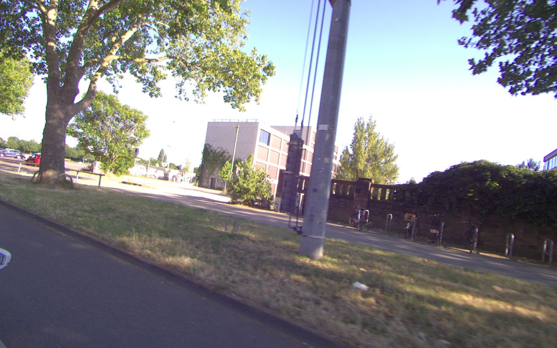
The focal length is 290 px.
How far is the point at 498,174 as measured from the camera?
11742 millimetres

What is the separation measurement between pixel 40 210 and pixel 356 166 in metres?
23.2

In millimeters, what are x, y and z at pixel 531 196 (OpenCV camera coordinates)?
(9716, 541, 11053)

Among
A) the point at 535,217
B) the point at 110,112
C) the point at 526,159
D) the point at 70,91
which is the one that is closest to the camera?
the point at 535,217

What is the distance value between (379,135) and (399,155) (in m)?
2.48

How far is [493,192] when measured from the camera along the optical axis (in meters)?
11.5

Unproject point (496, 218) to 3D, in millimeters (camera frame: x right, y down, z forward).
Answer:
(8912, 1446, 11786)

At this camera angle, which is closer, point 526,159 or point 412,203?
point 412,203

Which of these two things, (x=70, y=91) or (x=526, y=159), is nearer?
(x=70, y=91)

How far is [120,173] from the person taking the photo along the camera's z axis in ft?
118

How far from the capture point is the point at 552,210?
1075 cm

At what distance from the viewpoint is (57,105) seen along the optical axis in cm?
1302

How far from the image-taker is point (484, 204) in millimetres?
11912

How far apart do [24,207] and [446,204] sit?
1458 cm

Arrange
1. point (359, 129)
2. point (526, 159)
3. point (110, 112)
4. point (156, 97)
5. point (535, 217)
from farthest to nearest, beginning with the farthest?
point (526, 159)
point (110, 112)
point (359, 129)
point (156, 97)
point (535, 217)

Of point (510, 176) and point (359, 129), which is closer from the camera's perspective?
point (510, 176)

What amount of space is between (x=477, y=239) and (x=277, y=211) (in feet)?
31.8

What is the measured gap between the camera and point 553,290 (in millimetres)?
6075

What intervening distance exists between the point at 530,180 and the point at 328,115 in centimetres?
1008

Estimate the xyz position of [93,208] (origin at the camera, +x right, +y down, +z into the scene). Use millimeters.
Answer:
(-5027, 696, 7712)

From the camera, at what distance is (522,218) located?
11363 mm

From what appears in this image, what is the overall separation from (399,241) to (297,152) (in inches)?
269

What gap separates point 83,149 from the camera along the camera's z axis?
34.8 metres
